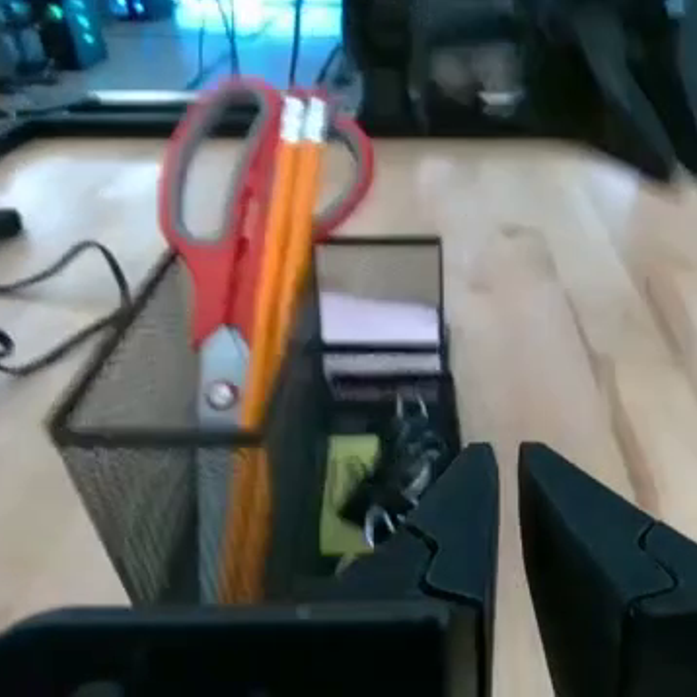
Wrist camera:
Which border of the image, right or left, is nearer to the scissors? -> left
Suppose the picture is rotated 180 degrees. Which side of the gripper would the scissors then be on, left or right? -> right
